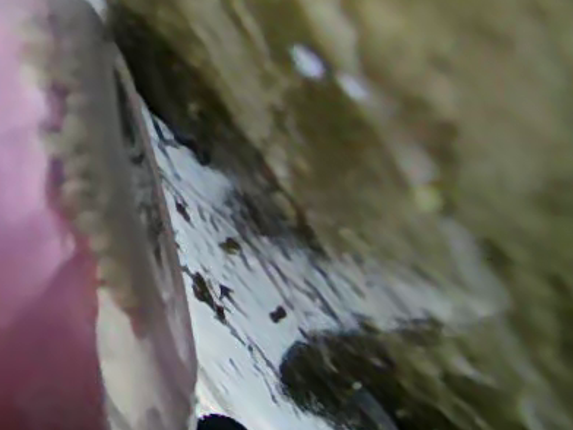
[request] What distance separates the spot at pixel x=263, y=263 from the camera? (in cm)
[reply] ~11.1 cm
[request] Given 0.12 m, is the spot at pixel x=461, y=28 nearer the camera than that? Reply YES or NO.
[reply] YES
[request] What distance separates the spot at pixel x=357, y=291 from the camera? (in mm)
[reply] ~88 mm
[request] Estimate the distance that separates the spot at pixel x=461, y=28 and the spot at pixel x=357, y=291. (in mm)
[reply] ~44 mm
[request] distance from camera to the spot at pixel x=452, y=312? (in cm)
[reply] ~7.3 cm
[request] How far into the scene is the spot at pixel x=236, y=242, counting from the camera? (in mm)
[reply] ~115 mm
